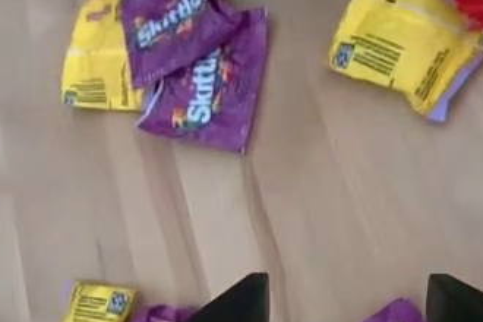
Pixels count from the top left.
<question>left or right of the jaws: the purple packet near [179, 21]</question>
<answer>Left, I think.</answer>
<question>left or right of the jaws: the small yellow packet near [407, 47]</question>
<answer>Right, I think.</answer>
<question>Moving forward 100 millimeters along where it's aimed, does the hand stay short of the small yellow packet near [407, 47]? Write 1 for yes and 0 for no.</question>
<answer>1</answer>
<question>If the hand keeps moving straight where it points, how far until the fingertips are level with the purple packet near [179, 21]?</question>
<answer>Approximately 202 millimeters.</answer>
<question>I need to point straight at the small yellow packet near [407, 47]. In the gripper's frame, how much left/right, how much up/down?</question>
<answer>It's 38 millimeters to the right and 47 millimeters up.</answer>
